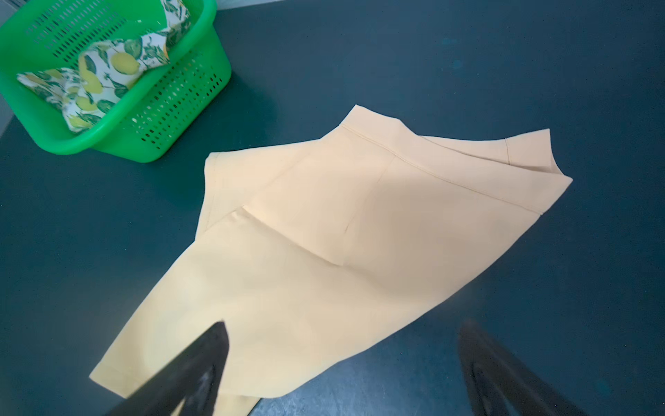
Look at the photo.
If the lemon skirt at [94, 72] were pushed directly toward the centre of the photo, which way would it move in the image, right or left? Answer in JSON.
Answer: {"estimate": "right"}
With the camera's rightward direction counted as positive, is the sideways correction the gripper needs to line up with the lemon skirt at [94, 72] negative or positive? Answer in JSON.
Answer: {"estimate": "negative"}
